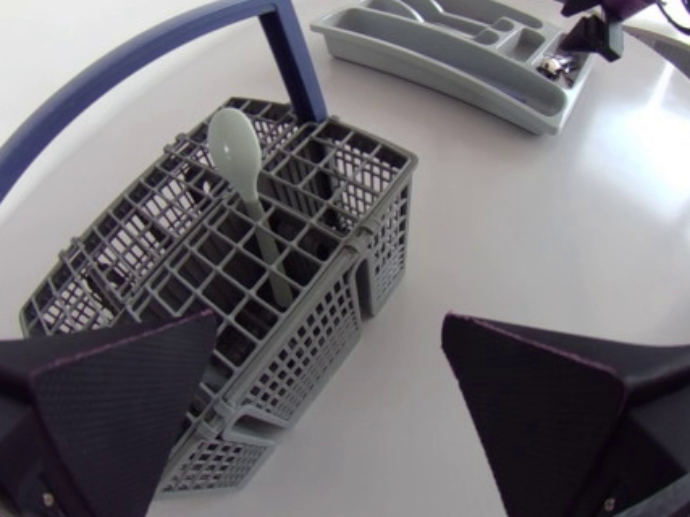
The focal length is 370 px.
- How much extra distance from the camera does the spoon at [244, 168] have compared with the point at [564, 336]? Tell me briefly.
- 9.5 cm farther.
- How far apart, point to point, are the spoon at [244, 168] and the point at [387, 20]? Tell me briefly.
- ~41.9 cm
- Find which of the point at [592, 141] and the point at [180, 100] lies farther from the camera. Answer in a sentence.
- The point at [180, 100] is the farther one.
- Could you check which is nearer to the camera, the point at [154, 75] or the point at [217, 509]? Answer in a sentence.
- The point at [217, 509] is closer.
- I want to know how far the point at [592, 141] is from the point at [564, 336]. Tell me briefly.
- Looks like 39.8 cm.
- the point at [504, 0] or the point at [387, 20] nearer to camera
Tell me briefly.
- Should be the point at [387, 20].
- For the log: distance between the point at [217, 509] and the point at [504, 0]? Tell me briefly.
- Roughly 92.4 cm in a straight line.
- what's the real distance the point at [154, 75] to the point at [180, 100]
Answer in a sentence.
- It's about 12.9 cm.
